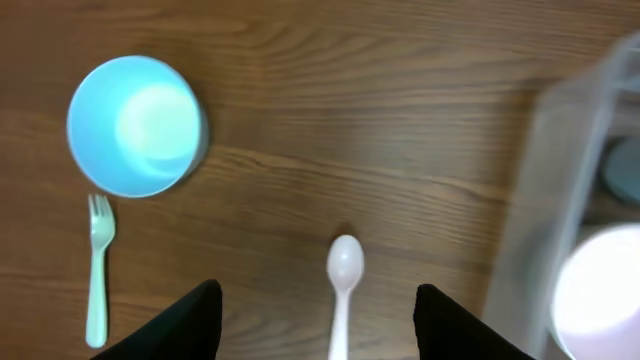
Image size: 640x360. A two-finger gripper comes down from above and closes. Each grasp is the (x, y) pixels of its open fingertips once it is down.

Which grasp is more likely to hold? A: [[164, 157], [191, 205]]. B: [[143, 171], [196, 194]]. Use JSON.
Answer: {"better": "A", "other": "slips"}

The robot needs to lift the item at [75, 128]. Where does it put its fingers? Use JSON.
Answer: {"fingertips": [[156, 156], [183, 209]]}

